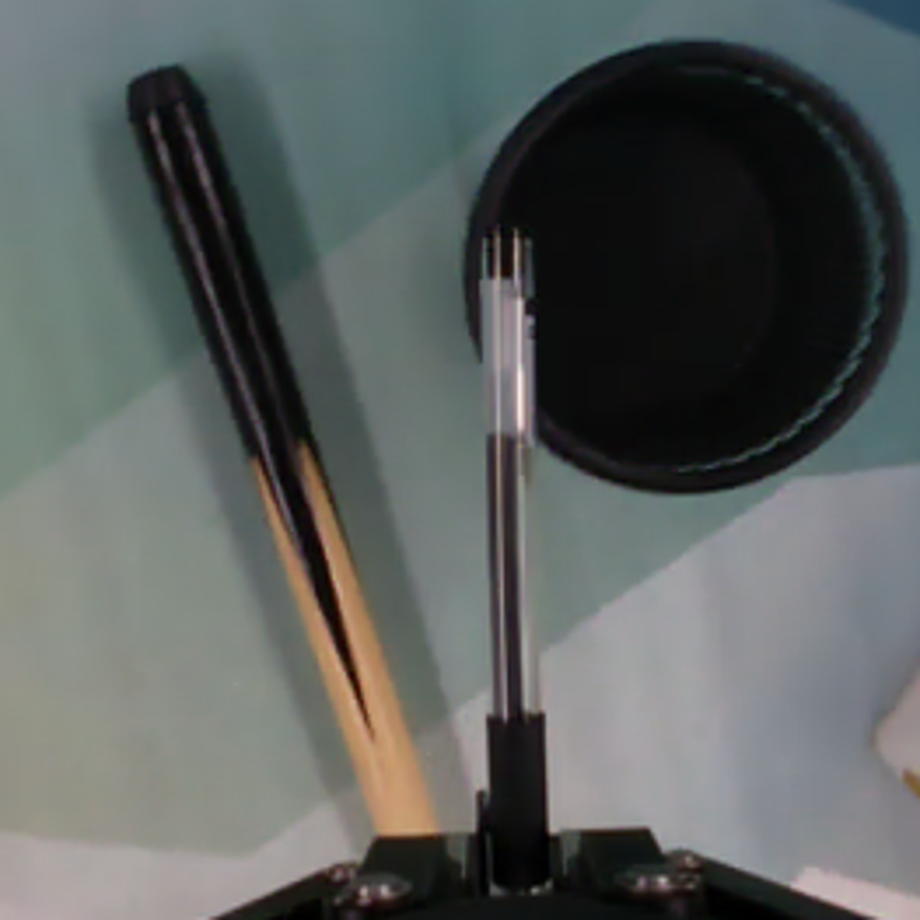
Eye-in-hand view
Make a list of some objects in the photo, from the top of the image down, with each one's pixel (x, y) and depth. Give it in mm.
black and wooden stick: [176, 138]; 383 mm
black pen holder cup: [718, 236]; 410 mm

